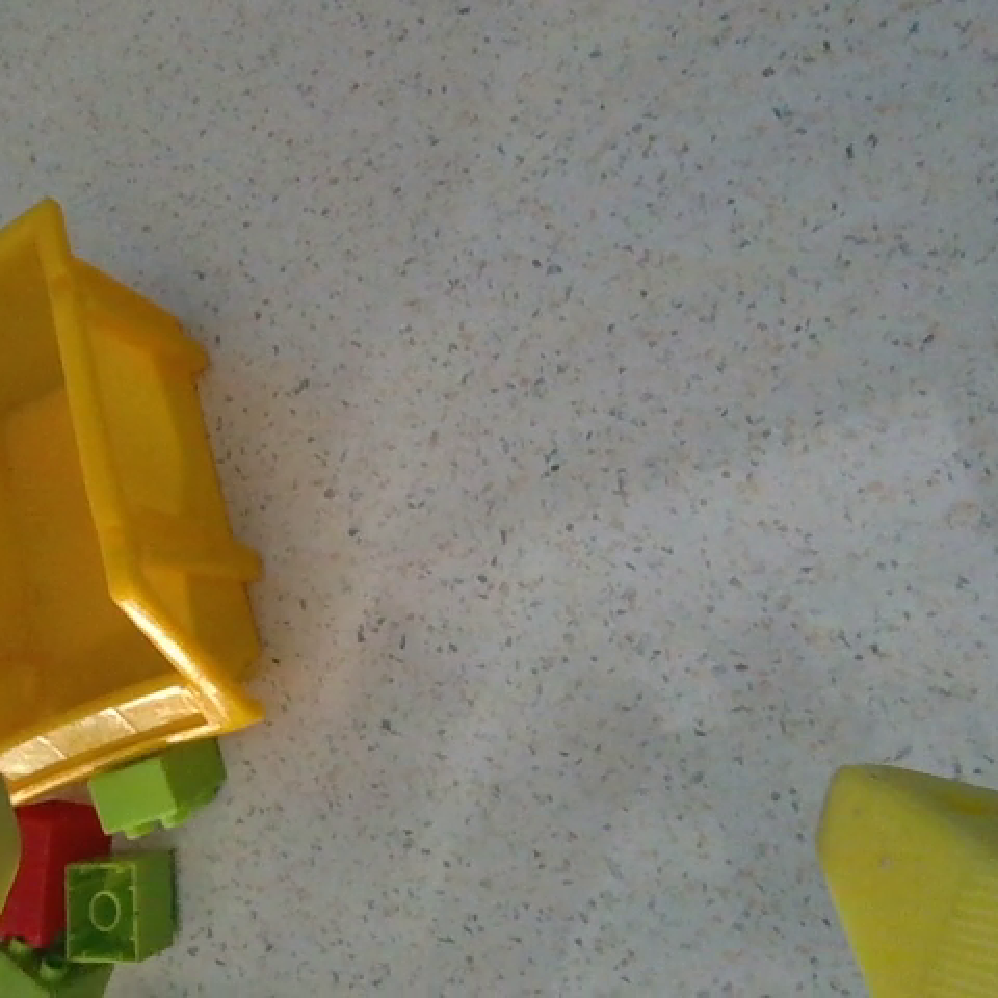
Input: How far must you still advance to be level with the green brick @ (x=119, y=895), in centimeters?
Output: 12.2 centimeters along the approach axis.
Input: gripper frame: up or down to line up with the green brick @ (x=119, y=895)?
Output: Shift down.
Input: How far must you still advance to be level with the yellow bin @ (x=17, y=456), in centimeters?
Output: 25.2 centimeters along the approach axis.
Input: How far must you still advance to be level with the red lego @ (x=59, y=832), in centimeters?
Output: 14.0 centimeters along the approach axis.
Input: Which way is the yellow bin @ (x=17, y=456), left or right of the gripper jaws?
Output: I'm going with left.
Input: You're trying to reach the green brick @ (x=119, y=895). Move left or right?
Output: I'm going with left.
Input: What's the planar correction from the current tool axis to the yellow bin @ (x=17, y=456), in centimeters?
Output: Move the gripper 16.7 centimeters to the left and 6.2 centimeters down.
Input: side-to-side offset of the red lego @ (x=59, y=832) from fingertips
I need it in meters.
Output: Something like 0.126 meters to the left.
